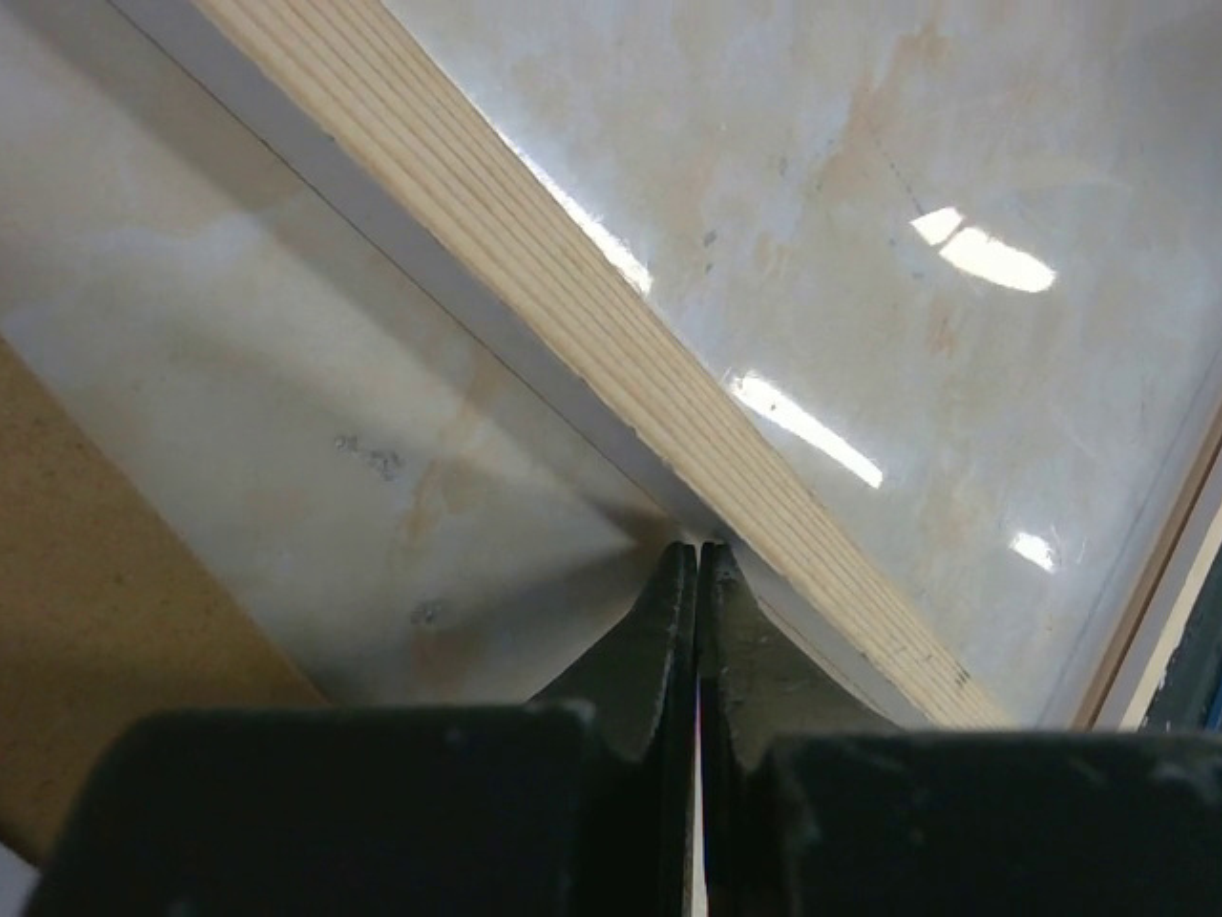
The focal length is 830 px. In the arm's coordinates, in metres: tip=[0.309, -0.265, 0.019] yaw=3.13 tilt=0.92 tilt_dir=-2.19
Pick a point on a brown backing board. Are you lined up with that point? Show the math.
Brown backing board: at (58, 625)
Where the gripper would land if it went straight down: (682, 559)
Error right in the image ≈ -0.091 m
Error up in the image ≈ 0.009 m (as if seen from straight overhead; perspective puts the point's pixel below the landing spot)
Image right, in the arm's axes = (cos(yaw), sin(yaw)) = (cos(3.13), sin(3.13)) = (-1.000, 0.012)
Image up, in the arm's axes = (-sin(yaw), cos(yaw)) = (-0.012, -1.000)
Move = error right × image right + error up × image up = -0.091 × (-1.000, 0.012) + 0.009 × (-0.012, -1.000) = (0.091, -0.010) m
New position = tip + move = (0.309, -0.265) + (0.091, -0.010) = (0.400, -0.275) m
Distance to move = √(0.091² + (-0.010)²) = 0.092 m
Lined up (within 0.02 m)? 0.092 ≥ 0.02, so no
